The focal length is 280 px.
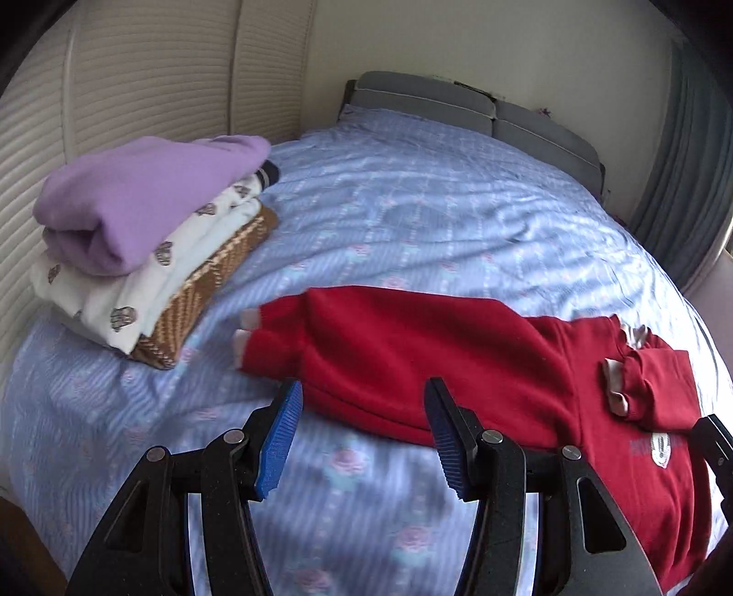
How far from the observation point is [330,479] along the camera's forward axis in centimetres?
14.4

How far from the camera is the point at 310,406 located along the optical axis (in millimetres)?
169

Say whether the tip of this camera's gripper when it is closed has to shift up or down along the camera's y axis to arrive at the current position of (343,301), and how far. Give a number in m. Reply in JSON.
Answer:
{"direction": "up", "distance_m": 0.041}

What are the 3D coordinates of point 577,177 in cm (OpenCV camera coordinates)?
(139.3, -86.8, 128.3)

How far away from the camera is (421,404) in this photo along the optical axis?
0.177 metres

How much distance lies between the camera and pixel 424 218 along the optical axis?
398mm

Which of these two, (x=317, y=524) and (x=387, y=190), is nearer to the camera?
(x=317, y=524)

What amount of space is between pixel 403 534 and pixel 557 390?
175 mm

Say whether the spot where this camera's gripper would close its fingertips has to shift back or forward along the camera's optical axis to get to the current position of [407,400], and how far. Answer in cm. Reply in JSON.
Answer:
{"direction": "forward", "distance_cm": 4.7}

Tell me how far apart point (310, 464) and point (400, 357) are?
0.098 metres

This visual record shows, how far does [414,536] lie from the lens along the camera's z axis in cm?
12.3

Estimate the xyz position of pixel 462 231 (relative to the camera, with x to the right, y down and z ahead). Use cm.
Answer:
(14.5, -11.6, 38.5)

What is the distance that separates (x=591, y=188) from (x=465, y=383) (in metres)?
2.019

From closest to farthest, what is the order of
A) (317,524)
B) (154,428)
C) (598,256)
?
(317,524)
(154,428)
(598,256)

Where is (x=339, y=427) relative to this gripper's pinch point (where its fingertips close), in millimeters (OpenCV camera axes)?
(-16, 40, 39)

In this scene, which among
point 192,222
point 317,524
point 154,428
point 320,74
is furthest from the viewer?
point 320,74

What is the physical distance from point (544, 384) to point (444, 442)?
0.175m

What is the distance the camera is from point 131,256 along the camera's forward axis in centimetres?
12.0

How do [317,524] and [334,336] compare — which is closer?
[317,524]

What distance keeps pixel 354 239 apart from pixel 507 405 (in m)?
0.245

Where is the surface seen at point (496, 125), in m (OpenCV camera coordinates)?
(0.835, -1.159, 1.335)

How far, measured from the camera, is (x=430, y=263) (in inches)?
11.84

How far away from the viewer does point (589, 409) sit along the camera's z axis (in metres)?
0.187

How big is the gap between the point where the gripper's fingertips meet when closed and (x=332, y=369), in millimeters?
55

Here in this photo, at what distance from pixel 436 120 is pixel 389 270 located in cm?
156.9

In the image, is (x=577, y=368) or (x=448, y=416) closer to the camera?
(x=448, y=416)

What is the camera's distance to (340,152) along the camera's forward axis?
639mm
